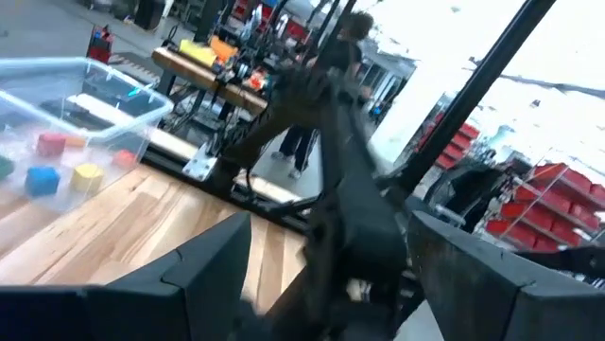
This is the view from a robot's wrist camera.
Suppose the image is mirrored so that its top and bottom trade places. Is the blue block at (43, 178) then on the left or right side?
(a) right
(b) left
b
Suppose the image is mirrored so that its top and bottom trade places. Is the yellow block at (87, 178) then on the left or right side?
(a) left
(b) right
a
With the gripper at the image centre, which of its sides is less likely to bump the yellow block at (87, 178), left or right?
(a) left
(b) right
b
